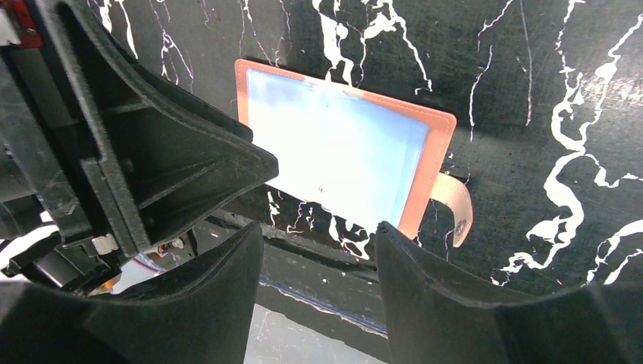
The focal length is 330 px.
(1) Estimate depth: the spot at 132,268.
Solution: 56.4 centimetres
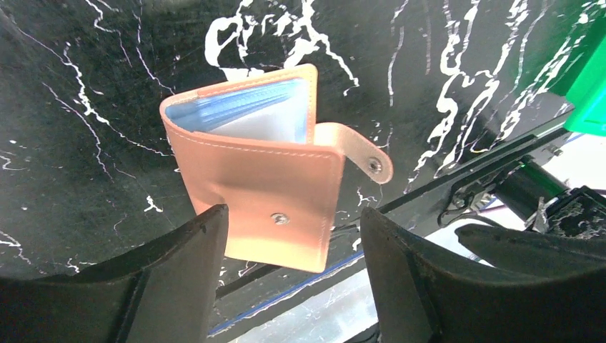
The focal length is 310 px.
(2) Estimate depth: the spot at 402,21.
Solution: 16.2 centimetres
